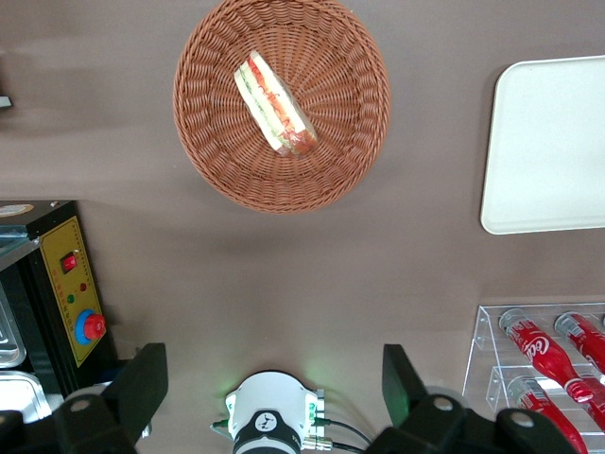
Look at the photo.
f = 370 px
- Relative to my fingertips, how far to the side is the sandwich near (x=272, y=105), in centimeters?
- left: 2.6 cm
- From the wrist cam's point of view, where is the basket near (x=326, y=174) relative to the gripper's aim, horizontally and vertically, in centimeters?
- right: 4.7 cm; up: 7.2 cm
- How much farther forward along the gripper's axis is the sandwich near (x=272, y=105) than the fingertips, in centimeters?
- 31.6 cm
- how far ahead of the gripper tips is the basket near (x=326, y=174) along its axis
Answer in centimeters.
- 41.5 cm
